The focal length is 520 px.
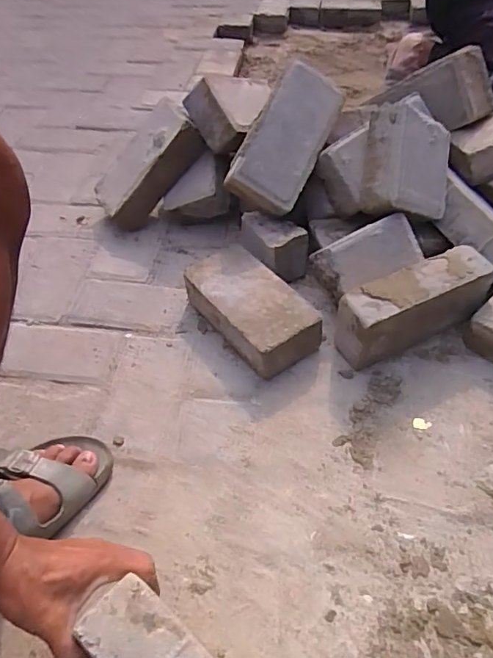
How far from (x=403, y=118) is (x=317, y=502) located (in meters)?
0.528

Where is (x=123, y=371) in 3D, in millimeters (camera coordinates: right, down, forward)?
(-173, 61, 732)

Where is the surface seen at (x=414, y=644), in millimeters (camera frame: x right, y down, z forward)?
(161, 303, 489)

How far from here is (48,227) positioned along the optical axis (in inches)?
37.50

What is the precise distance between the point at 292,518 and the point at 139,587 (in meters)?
0.227

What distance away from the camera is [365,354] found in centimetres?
69.1

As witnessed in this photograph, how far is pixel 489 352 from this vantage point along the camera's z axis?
0.690 meters

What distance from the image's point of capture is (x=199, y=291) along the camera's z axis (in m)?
0.751

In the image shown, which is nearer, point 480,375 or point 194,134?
point 480,375

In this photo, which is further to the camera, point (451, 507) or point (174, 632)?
point (451, 507)

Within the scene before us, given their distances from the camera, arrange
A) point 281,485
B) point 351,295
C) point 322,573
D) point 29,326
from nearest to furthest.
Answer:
point 322,573 < point 281,485 < point 351,295 < point 29,326

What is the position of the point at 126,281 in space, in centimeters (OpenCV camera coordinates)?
(-19.6, -7.6, 85.6)

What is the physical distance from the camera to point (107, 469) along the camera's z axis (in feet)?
1.976

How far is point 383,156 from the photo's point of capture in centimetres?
74.9

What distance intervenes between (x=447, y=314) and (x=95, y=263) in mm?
560

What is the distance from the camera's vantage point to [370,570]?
538mm

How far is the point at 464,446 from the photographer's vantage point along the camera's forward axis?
2.071ft

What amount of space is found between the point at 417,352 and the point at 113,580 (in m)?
0.502

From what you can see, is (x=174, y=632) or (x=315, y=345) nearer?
(x=174, y=632)

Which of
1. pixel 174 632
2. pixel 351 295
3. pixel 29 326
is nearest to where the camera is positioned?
pixel 174 632

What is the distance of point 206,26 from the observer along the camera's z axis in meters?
1.659

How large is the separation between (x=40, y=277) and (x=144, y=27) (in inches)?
43.00

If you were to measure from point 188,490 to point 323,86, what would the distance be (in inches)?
24.04
